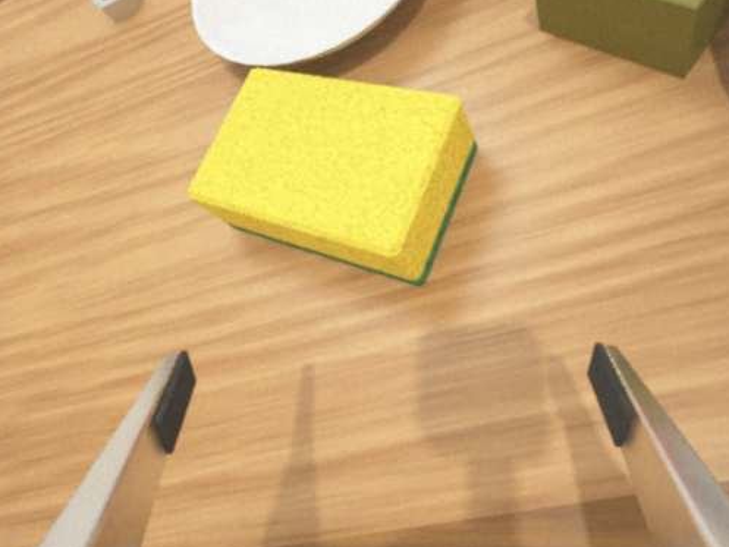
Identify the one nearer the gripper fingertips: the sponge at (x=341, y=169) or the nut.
The sponge.
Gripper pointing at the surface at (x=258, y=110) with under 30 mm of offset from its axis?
No.
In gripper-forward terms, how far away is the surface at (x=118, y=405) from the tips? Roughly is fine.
About 74 mm.
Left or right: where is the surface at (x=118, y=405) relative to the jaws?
Left.
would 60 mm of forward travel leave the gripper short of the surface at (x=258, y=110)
Yes.
